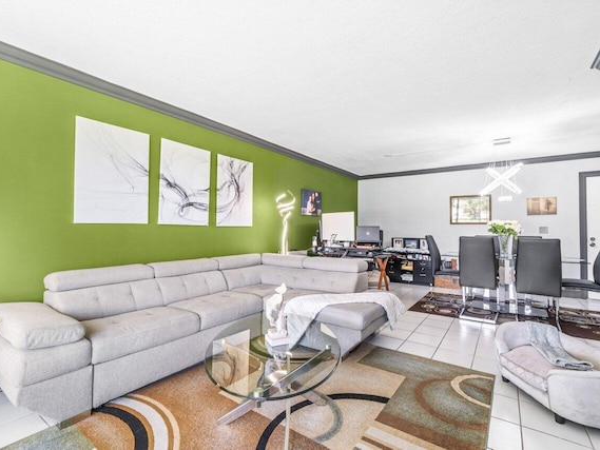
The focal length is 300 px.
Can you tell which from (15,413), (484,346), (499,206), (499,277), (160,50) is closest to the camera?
(15,413)

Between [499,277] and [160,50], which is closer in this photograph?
[160,50]

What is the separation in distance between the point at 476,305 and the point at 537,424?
297 cm

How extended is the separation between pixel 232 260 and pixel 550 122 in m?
4.65

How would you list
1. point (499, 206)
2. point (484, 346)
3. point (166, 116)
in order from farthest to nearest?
point (499, 206) > point (166, 116) > point (484, 346)

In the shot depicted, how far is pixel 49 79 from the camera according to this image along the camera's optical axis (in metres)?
2.74

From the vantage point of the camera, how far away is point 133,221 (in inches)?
130

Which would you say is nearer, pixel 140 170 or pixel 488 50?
pixel 488 50

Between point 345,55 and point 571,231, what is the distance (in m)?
5.74

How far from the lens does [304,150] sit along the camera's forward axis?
5.50 m

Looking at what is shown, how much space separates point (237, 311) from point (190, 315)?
0.50m

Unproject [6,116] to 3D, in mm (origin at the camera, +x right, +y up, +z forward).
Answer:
(-2346, 873, 2524)

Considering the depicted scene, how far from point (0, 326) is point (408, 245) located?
651 cm

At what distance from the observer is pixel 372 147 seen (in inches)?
207

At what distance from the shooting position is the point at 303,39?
2.30 metres

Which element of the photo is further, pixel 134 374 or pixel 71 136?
pixel 71 136

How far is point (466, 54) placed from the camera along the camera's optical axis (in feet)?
7.94

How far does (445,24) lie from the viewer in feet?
6.81

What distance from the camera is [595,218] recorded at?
514cm

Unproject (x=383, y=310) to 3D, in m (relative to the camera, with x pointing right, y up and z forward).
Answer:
(0.88, -0.89, 3.09)

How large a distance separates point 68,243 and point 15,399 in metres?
1.42

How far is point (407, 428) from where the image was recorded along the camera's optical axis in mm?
1808

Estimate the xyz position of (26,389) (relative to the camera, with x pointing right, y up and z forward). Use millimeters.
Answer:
(-1556, -940, 1792)
